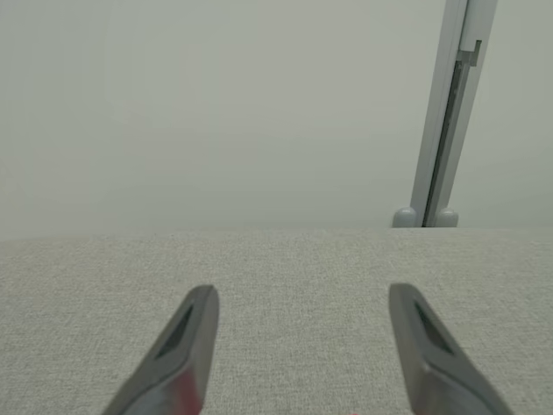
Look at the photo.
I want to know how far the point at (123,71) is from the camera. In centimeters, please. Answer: Looks like 65.9 cm.
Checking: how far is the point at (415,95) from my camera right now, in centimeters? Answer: 66.6 cm or so.
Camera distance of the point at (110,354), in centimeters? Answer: I'd estimate 25.4 cm.
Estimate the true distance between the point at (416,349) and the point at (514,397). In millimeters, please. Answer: Roughly 181 mm in a straight line.
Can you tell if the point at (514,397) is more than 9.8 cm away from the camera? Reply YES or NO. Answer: YES
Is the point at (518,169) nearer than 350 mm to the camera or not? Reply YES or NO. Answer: NO
